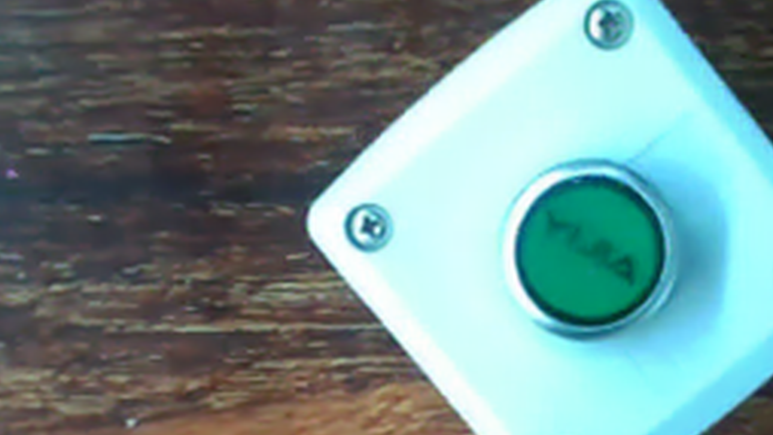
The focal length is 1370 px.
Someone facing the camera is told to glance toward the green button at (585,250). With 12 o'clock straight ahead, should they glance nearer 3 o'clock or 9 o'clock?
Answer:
9 o'clock
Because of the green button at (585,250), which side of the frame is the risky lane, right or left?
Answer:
right
